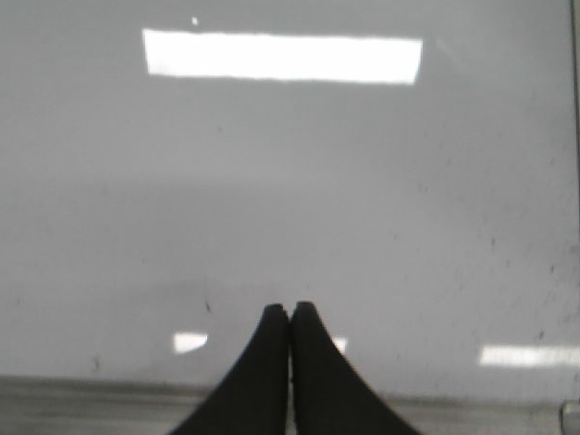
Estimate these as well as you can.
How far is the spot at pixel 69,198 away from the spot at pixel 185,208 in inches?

1.6 inches

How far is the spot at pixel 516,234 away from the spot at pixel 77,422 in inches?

6.7 inches

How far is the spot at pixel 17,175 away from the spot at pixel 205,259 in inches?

2.8 inches

